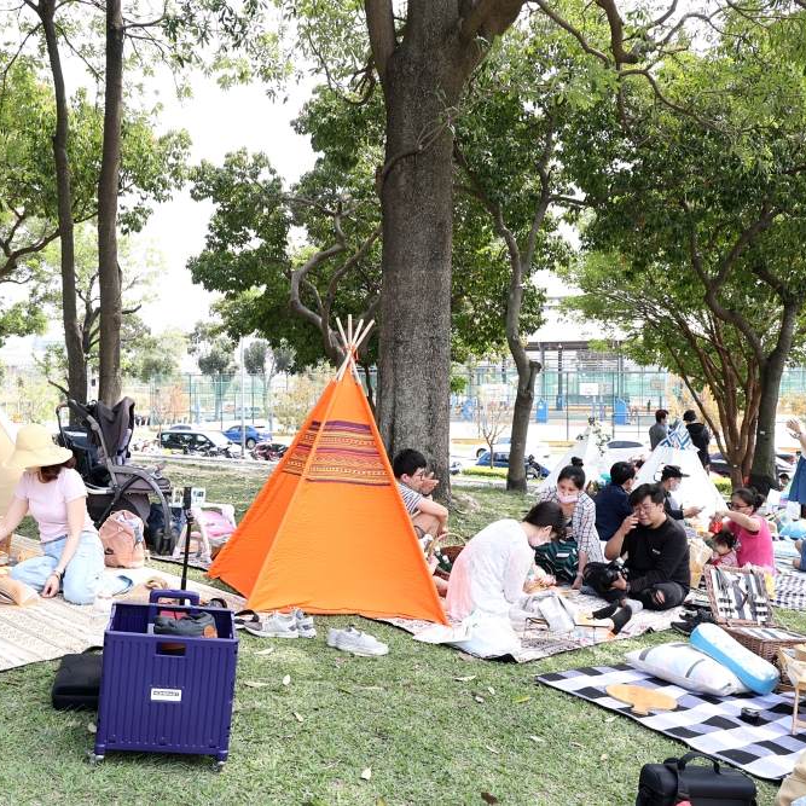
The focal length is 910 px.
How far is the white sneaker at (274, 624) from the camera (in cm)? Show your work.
Opposite edges: (243, 624), (297, 627)
Actual size across the view ≈ 32.6 cm
Size in the image = sqrt((297 - 243)^2 + (627 - 624)^2) = 54 px
Depth = focal length * actual size / size in the image = 910 * 32.6 / 54 = 549.4 cm
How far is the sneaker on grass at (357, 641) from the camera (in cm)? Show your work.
Opposite edges: (327, 633), (389, 650)
Actual size across the view ≈ 37.0 cm
Size in the image = sqrt((389 - 327)^2 + (650 - 633)^2) = 64 px
Depth = focal length * actual size / size in the image = 910 * 37.0 / 64 = 526.1 cm
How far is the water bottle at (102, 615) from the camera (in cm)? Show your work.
Opposite edges: (105, 590), (94, 646)
Actual size across the view ≈ 34.5 cm
Size in the image = sqrt((105 - 94)^2 + (646 - 590)^2) = 57 px
Depth = focal length * actual size / size in the image = 910 * 34.5 / 57 = 550.8 cm
